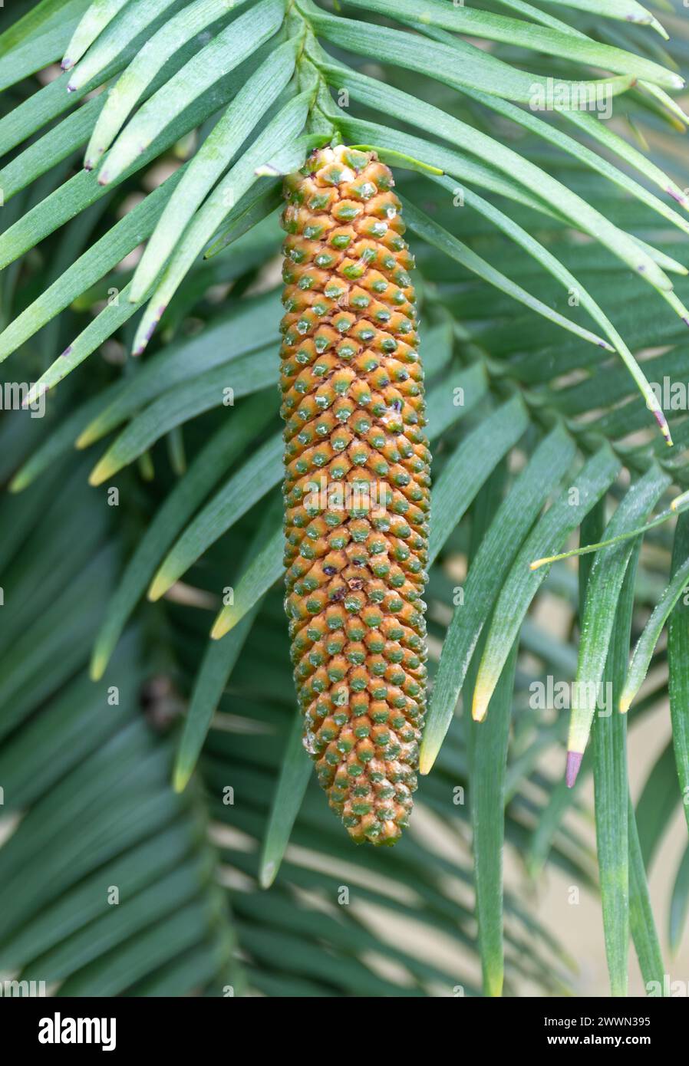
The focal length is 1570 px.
Is the green needle leaf at column 286, row 805 in front of the elongated male cone at column 356, row 487, as seen from the camera? (Y/N)
N.
Check whether the distance from the camera to the surface at column 40, row 906 is below 60 centimeters. (Y/N)
Y.
Would you say the surface at column 255, row 661 lies more than 85 centimeters from where the camera is? (Y/N)
N.
Measure how far the surface at column 35, row 822 and the elongated male cone at column 356, row 487 are from each other. Report lengths in cm. Number only.
16.3
Looking at this photo, what's the depth of the surface at column 67, row 629? Report lengths in cm. Number only.
34.4
Is the separation between the surface at column 35, row 822 and the camera under 19 centimeters? (Y/N)
N.
